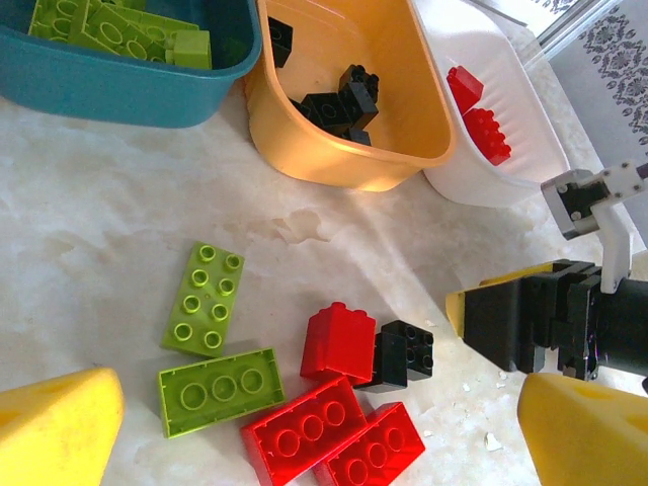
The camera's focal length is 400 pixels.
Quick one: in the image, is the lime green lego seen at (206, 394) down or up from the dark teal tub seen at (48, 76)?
down
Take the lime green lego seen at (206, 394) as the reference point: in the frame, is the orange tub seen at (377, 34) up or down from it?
up
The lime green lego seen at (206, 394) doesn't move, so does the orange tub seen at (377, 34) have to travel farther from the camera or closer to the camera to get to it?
closer
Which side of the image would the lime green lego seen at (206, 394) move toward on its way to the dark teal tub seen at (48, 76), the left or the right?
left
